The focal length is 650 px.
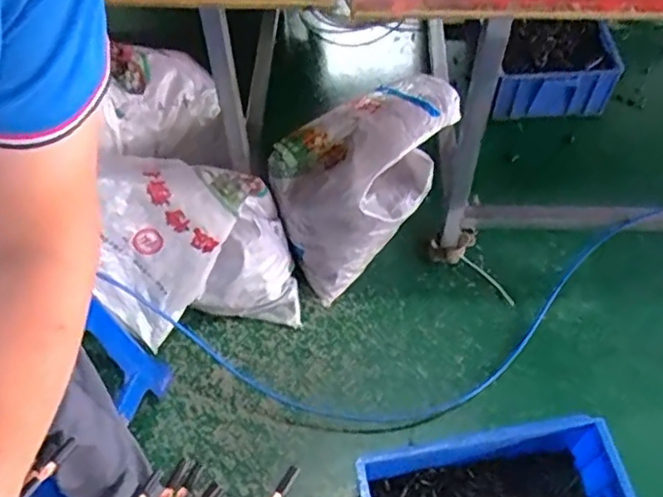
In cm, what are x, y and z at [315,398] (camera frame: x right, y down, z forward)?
(-3.5, 32.9, 141.7)

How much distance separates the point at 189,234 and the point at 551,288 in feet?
2.885

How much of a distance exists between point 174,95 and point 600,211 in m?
1.091

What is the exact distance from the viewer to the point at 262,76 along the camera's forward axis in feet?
6.270

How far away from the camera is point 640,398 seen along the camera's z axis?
1441mm

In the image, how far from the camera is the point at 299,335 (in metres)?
1.493

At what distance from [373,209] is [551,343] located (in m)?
0.561

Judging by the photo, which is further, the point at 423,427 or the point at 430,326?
the point at 430,326

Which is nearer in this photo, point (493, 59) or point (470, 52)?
point (493, 59)

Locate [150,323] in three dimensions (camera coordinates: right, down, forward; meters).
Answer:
(-0.404, 0.168, 1.441)

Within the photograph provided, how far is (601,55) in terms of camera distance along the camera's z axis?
5.785 ft

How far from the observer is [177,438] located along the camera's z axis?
1367 mm

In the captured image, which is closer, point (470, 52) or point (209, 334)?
point (209, 334)

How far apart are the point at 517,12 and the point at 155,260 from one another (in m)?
0.868

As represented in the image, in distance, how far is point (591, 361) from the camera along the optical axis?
59.30 inches

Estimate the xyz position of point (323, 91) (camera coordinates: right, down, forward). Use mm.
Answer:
(-27, -509, 2100)

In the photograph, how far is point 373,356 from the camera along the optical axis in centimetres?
149.2

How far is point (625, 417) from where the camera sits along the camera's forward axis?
55.38 inches

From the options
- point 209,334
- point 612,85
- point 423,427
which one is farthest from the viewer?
point 612,85

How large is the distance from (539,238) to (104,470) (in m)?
1.149

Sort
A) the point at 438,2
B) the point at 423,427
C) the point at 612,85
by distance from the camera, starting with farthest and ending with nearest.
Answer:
1. the point at 612,85
2. the point at 423,427
3. the point at 438,2

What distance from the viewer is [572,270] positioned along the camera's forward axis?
1.631m

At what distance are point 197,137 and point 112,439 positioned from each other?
88.4 cm
